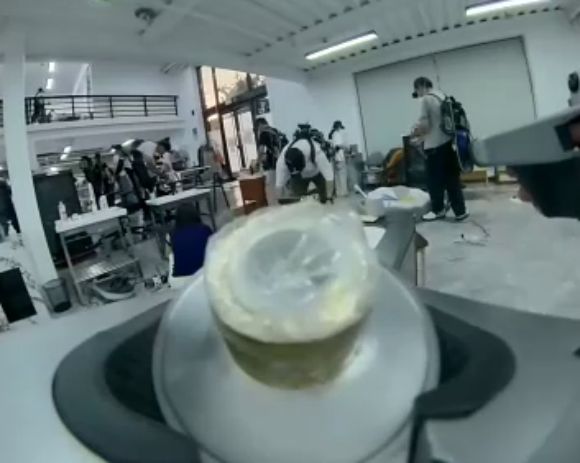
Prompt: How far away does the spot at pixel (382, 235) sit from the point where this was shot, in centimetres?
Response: 91

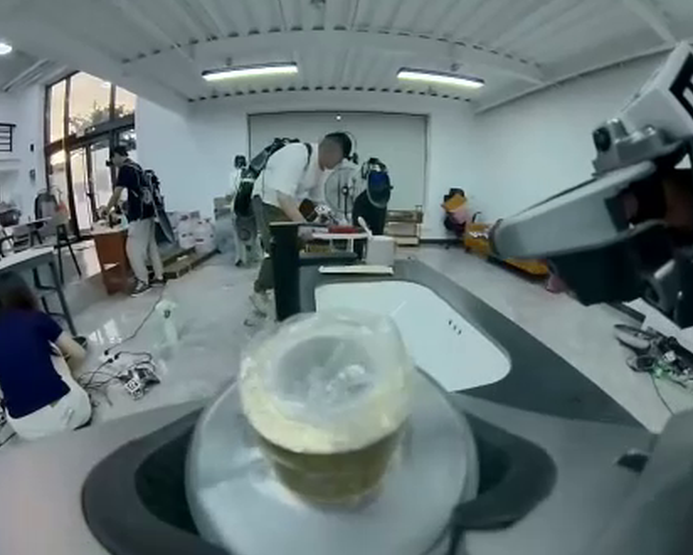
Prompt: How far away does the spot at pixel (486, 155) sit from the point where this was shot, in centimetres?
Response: 418

